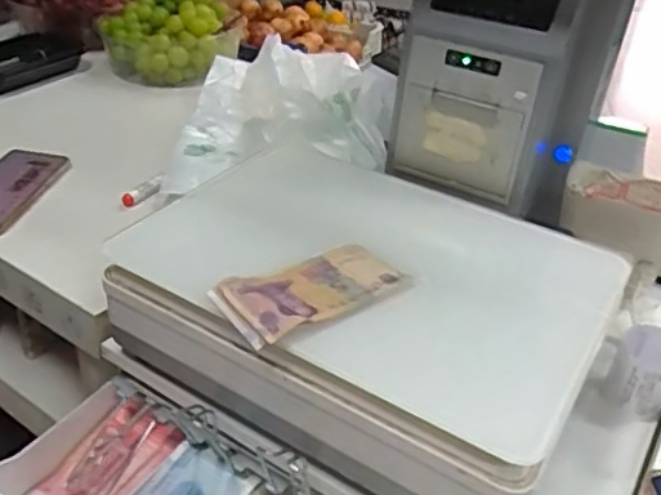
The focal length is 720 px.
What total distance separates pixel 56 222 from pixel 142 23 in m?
0.502

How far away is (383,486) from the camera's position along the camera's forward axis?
1.585 ft

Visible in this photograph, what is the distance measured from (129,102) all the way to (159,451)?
59.7cm

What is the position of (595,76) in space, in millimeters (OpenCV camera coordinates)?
(229, -150, 645)

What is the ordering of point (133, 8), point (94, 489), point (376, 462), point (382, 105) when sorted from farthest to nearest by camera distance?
point (133, 8), point (382, 105), point (94, 489), point (376, 462)

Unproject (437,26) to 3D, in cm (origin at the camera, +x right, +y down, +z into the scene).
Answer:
(8.8, -18.6, 60.6)

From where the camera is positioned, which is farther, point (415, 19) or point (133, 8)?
point (133, 8)

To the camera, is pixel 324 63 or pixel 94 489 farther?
pixel 324 63

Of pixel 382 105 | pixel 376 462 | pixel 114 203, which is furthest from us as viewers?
pixel 382 105

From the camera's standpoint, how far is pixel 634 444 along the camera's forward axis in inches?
22.32

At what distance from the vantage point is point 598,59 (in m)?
0.635

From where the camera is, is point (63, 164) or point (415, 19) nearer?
point (415, 19)

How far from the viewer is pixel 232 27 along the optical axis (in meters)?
1.119

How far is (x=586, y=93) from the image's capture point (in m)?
0.652

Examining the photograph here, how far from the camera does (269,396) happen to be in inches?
19.51

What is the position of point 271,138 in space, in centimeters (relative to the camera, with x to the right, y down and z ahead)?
(-6.1, -11.1, 71.9)

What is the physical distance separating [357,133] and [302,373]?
15.90 inches

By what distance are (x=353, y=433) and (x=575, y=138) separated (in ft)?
1.207

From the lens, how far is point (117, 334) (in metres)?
0.578

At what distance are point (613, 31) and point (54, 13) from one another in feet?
2.989

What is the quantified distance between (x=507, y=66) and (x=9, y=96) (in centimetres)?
72.4

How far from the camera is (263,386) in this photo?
493mm

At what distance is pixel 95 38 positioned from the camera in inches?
45.05
